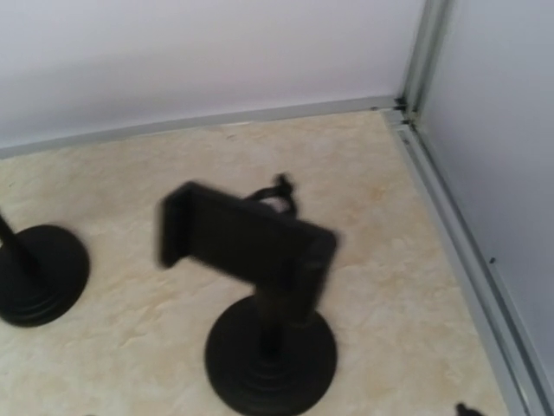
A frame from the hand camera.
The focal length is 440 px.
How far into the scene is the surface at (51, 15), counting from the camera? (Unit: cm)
43.1 centimetres
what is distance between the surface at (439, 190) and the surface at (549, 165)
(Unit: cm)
15.0 centimetres
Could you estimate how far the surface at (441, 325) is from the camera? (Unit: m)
0.387 metres
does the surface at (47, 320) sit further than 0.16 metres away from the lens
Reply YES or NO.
YES
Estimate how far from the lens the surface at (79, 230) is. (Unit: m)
0.452 metres
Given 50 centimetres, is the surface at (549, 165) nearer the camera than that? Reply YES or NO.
YES
